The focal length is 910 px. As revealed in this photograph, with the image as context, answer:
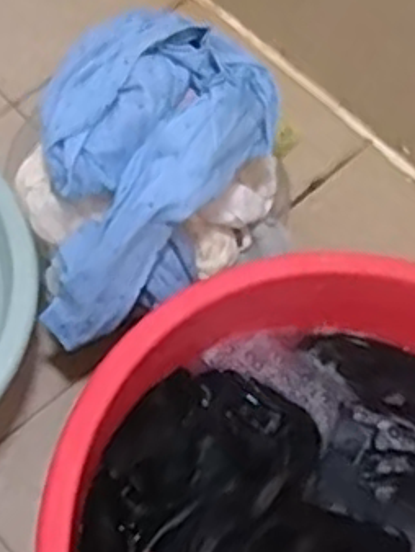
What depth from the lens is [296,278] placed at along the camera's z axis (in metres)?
0.819

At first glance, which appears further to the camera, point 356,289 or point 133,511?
point 356,289

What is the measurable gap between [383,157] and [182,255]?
0.426 m

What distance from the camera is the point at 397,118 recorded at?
3.689ft

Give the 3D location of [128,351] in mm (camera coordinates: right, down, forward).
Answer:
(-65, 61, 747)

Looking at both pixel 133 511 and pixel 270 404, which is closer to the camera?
pixel 133 511

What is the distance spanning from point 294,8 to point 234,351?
1.694 ft

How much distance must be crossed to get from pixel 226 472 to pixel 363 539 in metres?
0.125

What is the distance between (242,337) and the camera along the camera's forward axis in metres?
0.863

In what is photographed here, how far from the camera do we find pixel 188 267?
0.831 m

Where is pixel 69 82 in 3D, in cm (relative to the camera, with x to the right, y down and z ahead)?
(-12.1, -16.9, 78.0)

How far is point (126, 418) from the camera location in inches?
31.21

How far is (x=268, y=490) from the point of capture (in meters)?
0.787

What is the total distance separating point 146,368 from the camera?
0.773 metres

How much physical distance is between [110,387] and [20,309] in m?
0.138

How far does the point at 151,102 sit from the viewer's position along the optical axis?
31.07 inches

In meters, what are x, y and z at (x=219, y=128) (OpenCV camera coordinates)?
(0.011, -0.130, 0.797)

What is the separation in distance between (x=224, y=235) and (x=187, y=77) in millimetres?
158

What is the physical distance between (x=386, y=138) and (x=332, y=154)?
2.72 inches

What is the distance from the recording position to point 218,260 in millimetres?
871
